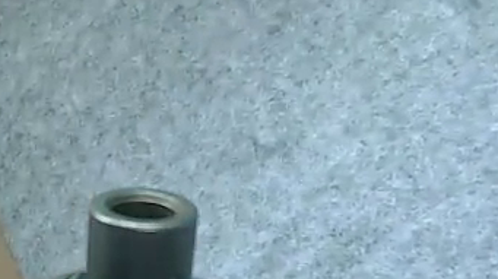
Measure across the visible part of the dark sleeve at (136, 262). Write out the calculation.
Physical span ~ 1.8 cm
Edge pixels: (87, 260), (192, 266)
Apparent span = sqrt((192 - 87)**2 + (266 - 260)**2) = 105 px
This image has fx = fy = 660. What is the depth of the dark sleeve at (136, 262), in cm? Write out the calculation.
Depth = focal length * physical span / apparent span = 660 * 1.8 / 105 = 11.3 cm
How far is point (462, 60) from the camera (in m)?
0.24
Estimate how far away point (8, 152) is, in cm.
31.8
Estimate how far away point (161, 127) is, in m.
0.28
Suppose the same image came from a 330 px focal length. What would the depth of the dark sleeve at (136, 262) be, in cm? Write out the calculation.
Depth = focal length * physical span / apparent span = 330 * 1.8 / 105 = 5.7 cm
